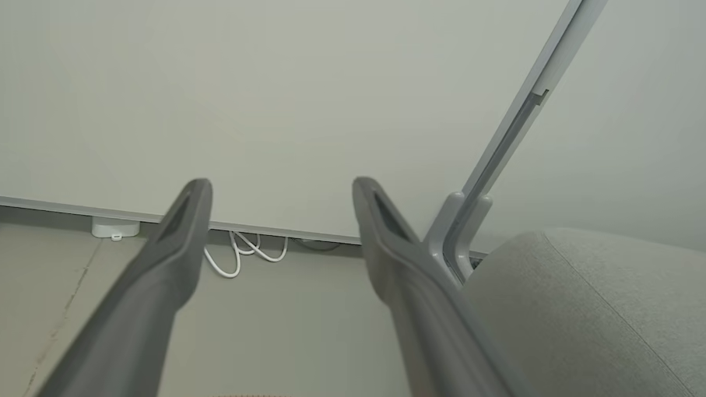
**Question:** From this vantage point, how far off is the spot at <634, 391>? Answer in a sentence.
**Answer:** Relative to the camera, the spot at <634, 391> sits at a depth of 46.6 cm.

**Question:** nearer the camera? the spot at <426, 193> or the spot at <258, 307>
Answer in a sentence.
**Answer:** Out of the spot at <426, 193> and the spot at <258, 307>, closest to the camera is the spot at <258, 307>.

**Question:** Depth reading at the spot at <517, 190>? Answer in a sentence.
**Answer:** The range from the camera to the spot at <517, 190> is 96.0 cm.

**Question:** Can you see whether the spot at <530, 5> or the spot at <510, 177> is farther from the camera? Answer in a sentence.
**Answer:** From the camera's viewpoint, the farther of the spot at <530, 5> and the spot at <510, 177> is the spot at <510, 177>.

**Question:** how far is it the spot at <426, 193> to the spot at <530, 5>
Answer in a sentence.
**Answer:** Taking depth into account, the spot at <426, 193> and the spot at <530, 5> are 41.3 cm apart.

